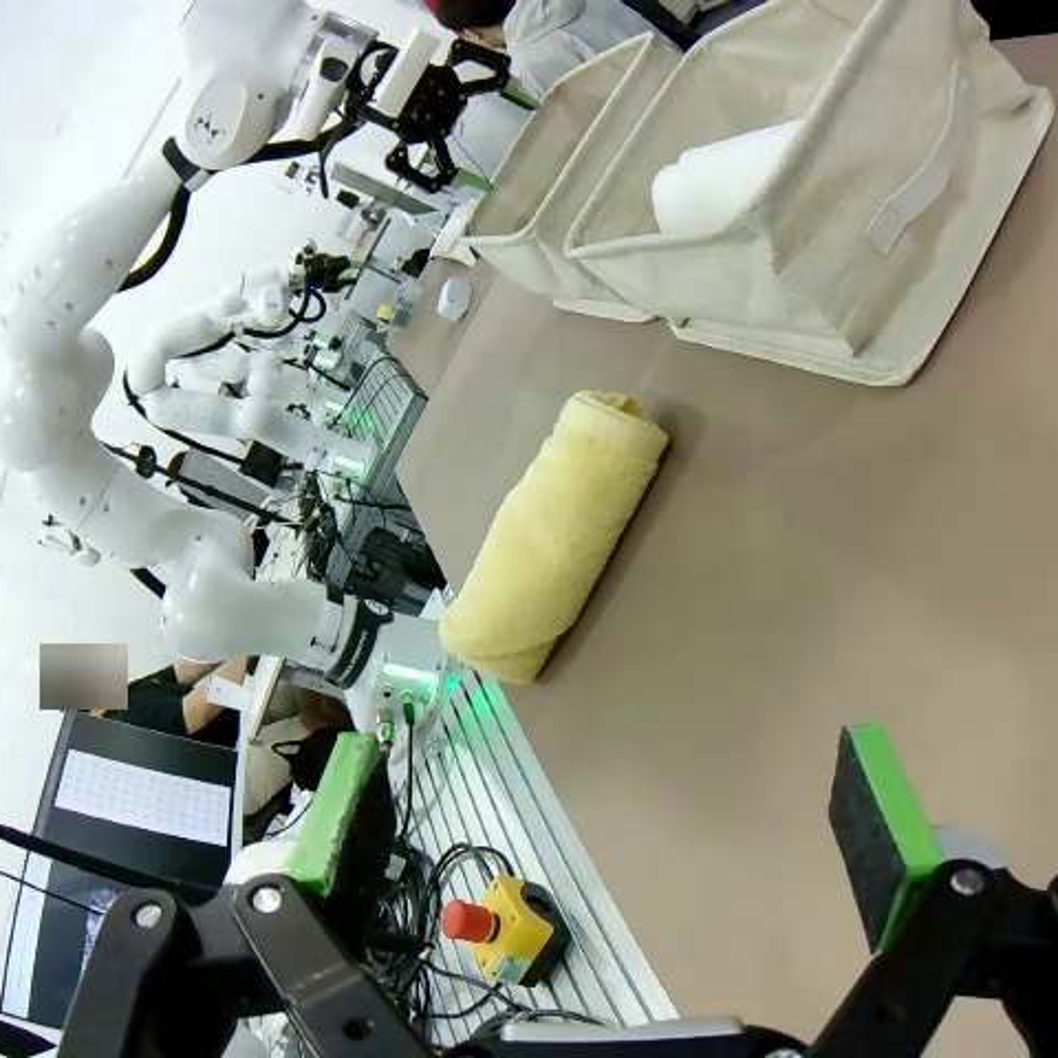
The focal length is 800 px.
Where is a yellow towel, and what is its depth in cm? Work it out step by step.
Position in the image: (558, 527)
Edges: (481, 668), (627, 397)
Size in pixels = sqrt((627 - 481)^2 + (668 - 397)^2) = 308 px
Real size: about 22.3 cm
Depth = focal length * real size / size in pixels = 800 * 22.3 / 308 = 57.9 cm
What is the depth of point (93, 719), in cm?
117.3
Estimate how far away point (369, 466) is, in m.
2.04
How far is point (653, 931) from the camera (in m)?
0.39
